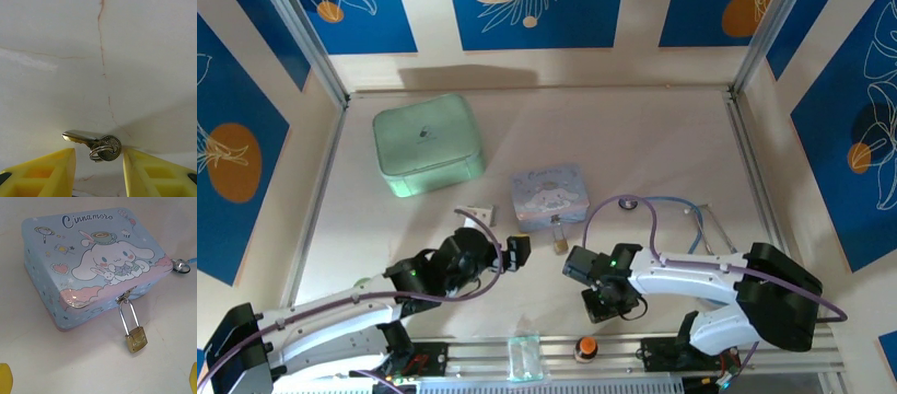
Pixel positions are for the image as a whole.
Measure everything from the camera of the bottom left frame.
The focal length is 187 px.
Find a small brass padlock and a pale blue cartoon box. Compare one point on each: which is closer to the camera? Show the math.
Small brass padlock: pixel (135, 338), depth: about 25.1 cm
Pale blue cartoon box: pixel (92, 260), depth: about 21.7 cm
Compare the depths: 21.7 < 25.1
Closer: pale blue cartoon box
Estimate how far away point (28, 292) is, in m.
0.254
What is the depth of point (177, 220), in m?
0.486
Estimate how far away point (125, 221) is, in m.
0.276
